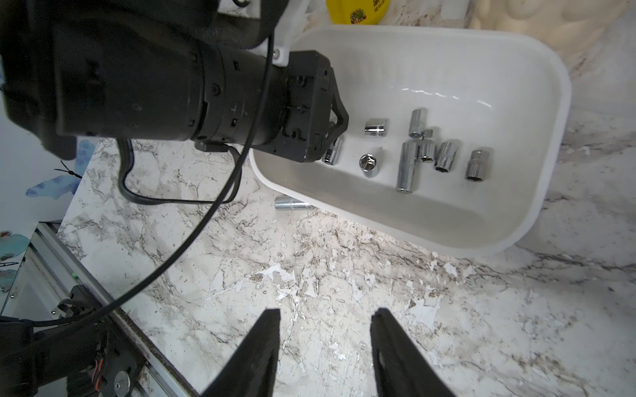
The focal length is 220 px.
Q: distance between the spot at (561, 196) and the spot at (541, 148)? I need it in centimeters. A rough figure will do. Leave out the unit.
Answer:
7
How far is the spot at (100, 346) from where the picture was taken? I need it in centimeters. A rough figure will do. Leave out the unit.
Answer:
32
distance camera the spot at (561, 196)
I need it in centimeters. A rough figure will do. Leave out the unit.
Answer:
19
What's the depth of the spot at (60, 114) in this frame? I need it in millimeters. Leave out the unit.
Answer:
76
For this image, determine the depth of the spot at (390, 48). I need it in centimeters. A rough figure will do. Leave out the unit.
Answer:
21
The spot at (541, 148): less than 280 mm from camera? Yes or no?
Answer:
yes
